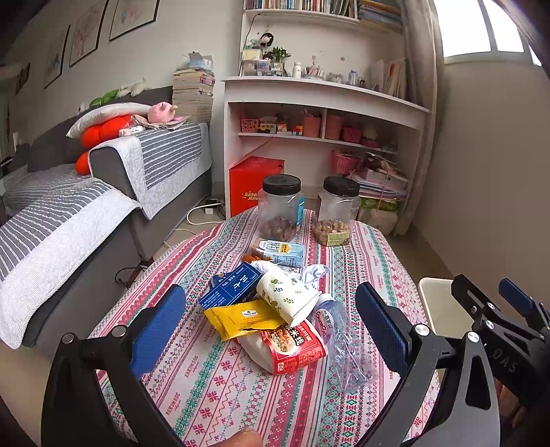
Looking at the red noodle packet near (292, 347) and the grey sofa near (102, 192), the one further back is the grey sofa.
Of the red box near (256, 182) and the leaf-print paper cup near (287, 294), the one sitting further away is the red box.
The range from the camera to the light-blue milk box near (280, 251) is 48.6 centimeters.
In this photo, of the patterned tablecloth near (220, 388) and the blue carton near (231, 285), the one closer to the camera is the patterned tablecloth.
